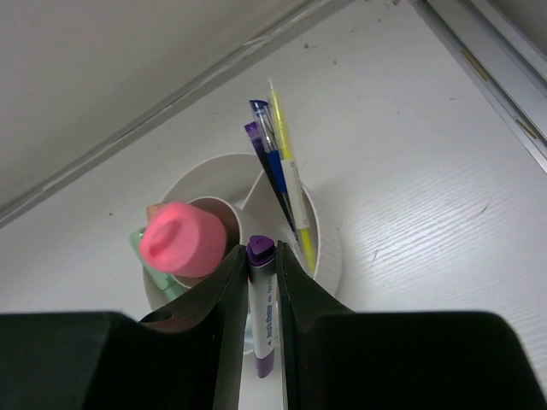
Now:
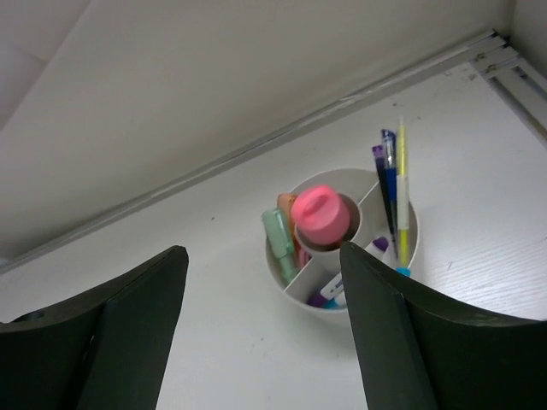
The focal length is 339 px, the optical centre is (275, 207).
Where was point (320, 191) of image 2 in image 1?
[170, 215]
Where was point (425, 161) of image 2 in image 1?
[344, 120]
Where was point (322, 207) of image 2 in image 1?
[177, 235]
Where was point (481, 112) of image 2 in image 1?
[408, 48]
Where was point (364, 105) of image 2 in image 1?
[272, 49]
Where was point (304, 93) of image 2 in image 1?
[197, 41]
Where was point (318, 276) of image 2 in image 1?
hidden
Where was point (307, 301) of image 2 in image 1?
hidden
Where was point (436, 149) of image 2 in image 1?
[356, 103]
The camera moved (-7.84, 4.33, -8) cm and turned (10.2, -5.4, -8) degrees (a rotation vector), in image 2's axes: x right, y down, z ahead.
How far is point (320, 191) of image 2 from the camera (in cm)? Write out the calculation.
Match in image 1: (170, 215)
Lens distortion: small
Corrected for the turn = (170, 215) rotated by (-10.2, 5.4, 8) degrees = (198, 263)
Disparity in x = 198 - 320 = -122 px
Pixels from centre = 198 - 275 = -77 px
Depth = (focal length * move right - pixels from centre * move ahead) / disparity = (339 * (-7.84) - (-77) * (-8)) / (-122) = (-2657.76 - 616) / (-122) = -3273.76 / (-122) = 26.8 cm
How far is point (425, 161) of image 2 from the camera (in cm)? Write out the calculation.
Match in image 1: (344, 120)
Lens distortion: small
Corrected for the turn = (344, 120) rotated by (-10.2, 5.4, 8) degrees = (383, 193)
Disparity in x = 383 - 425 = -42 px
Pixels from centre = 383 - 275 = 108 px
Depth = (focal length * move right - pixels from centre * move ahead) / disparity = (339 * (-7.84) - 108 * (-8)) / (-42) = (-2657.76 - (-864)) / (-42) = -1793.76 / (-42) = 42.7 cm
